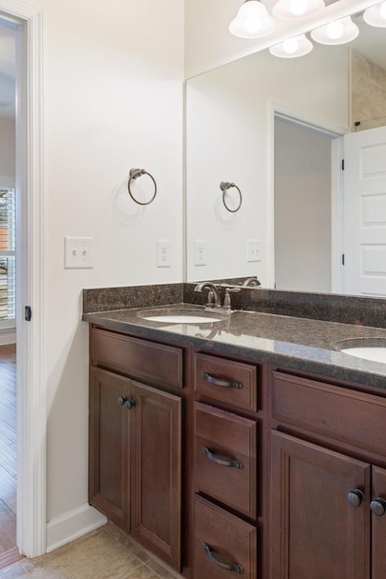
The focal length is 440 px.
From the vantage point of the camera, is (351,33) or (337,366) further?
(351,33)

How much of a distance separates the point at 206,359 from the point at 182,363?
0.37ft

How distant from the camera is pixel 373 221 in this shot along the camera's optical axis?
154 centimetres

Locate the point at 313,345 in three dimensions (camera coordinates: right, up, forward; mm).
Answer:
(334, -150, 1236)

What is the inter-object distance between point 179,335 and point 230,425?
31cm

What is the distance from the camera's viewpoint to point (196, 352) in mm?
1398

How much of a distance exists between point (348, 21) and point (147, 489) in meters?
1.81

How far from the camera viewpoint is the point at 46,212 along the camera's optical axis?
172 cm

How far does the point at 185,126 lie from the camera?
7.13 ft

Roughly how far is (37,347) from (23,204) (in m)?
0.55

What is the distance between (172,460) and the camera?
1501 mm

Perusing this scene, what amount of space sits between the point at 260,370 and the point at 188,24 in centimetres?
182

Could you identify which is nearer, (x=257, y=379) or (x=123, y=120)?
(x=257, y=379)

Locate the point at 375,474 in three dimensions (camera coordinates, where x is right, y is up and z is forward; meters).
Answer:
(0.39, -0.39, 0.98)

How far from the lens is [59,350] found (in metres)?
1.82

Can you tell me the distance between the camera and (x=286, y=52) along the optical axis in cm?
173

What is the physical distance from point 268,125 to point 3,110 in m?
4.06

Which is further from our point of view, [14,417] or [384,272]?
[14,417]

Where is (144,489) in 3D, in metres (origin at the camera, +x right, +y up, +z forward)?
(-0.17, -0.69, 1.64)

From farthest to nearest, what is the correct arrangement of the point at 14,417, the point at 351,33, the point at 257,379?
the point at 14,417 → the point at 351,33 → the point at 257,379

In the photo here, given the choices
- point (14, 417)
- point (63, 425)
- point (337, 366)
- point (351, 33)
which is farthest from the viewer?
point (14, 417)

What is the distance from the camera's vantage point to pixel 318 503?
110 centimetres

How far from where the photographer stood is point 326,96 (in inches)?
64.6
